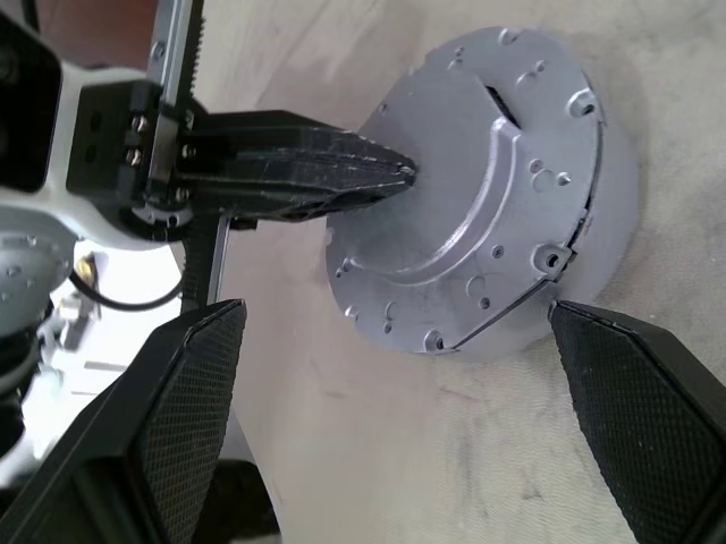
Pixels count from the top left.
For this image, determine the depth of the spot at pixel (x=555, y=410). 117 mm
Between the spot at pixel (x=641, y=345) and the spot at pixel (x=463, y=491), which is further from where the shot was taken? The spot at pixel (x=463, y=491)
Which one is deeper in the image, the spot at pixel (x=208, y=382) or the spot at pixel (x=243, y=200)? The spot at pixel (x=243, y=200)
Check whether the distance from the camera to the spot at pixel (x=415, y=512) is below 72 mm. No
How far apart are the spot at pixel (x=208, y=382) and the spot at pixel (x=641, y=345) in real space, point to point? 72 mm
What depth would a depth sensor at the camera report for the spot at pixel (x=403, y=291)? 128 mm
